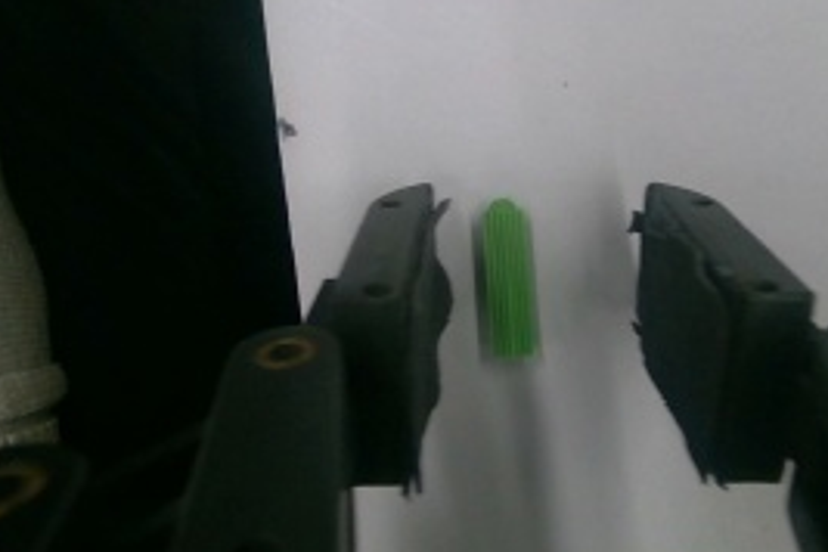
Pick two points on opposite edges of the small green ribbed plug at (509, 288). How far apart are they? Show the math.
True size ≈ 2.5 cm
Edges: (503, 199), (514, 357)
Apparent size = √((514 - 503)² + (357 - 199)²) = 158 px
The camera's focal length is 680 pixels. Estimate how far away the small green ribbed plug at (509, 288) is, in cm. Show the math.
Distance from the camera = focal length × true size / apparent size = 680 × 2.5 / 158 = 10.8 cm
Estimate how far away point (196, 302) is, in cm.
19.6
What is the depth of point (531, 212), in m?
0.114
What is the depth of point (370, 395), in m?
0.071
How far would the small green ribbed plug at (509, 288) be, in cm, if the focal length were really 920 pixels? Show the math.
Distance from the camera = focal length × true size / apparent size = 920 × 2.5 / 158 = 14.6 cm
